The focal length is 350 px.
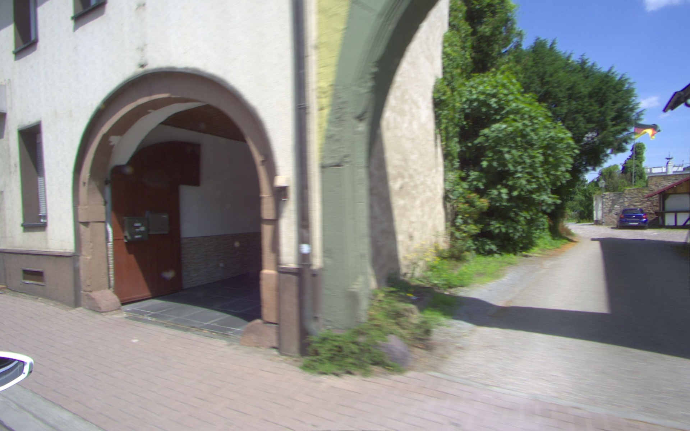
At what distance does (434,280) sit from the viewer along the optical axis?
583 centimetres

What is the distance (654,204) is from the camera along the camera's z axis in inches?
1095

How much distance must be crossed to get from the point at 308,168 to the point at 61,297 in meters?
5.24

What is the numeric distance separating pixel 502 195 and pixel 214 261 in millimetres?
7064

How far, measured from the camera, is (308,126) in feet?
11.1

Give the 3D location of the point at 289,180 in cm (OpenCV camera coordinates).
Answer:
(-57, -40, 356)

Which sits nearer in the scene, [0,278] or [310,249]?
[310,249]

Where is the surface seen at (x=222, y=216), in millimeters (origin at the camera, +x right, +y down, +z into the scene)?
(-2828, -129, 8105)

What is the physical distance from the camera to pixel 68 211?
5.76 metres

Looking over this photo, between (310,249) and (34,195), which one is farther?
(34,195)

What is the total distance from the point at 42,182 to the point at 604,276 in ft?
36.6

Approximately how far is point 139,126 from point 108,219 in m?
1.69

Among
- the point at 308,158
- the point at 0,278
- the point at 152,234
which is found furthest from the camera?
the point at 0,278

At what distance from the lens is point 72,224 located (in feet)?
18.8

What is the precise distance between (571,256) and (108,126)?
37.1ft

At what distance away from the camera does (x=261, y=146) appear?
3.83 m

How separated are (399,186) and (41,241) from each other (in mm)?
6366

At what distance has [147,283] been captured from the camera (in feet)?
21.0

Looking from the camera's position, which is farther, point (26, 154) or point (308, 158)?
point (26, 154)

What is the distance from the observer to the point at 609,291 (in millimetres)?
5834

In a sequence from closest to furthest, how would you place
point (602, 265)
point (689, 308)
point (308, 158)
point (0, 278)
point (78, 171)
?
point (308, 158), point (689, 308), point (78, 171), point (0, 278), point (602, 265)

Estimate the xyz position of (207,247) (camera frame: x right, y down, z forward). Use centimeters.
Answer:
(-303, 53, 773)

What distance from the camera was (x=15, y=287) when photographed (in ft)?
22.0
